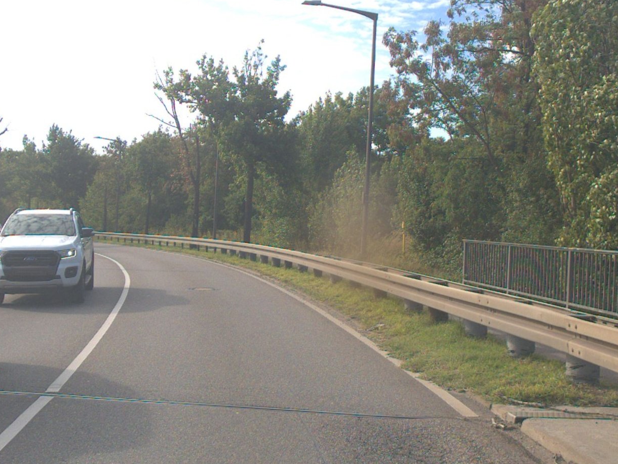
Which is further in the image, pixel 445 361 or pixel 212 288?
pixel 212 288

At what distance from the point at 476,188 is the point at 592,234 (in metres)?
7.17

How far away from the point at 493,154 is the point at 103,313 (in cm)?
1213

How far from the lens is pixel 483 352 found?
335 inches

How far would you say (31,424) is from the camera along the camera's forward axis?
632 cm

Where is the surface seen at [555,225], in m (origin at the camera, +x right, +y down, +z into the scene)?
(5.23, -0.12, 17.62)

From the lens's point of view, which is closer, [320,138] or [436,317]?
[436,317]

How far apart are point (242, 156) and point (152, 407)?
27776mm

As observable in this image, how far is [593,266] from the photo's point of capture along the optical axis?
14039mm

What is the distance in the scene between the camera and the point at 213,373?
27.8 feet

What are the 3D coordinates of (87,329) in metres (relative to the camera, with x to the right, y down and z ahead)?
(-3.29, 1.38, 12.06)

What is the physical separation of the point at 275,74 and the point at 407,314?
21.9 metres

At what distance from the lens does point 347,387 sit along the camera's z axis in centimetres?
780

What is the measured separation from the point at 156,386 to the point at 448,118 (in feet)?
54.2

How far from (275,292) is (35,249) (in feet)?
17.5

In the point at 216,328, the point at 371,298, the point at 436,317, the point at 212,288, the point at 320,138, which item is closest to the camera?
the point at 436,317

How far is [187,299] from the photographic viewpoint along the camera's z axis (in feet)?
53.8

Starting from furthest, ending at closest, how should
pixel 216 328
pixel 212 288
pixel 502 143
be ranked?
pixel 502 143 → pixel 212 288 → pixel 216 328

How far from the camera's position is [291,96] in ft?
109

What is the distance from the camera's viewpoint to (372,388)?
25.1 ft

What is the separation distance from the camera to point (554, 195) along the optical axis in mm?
17563

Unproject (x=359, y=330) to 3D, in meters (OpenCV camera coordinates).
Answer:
(0.72, 1.33, 11.63)
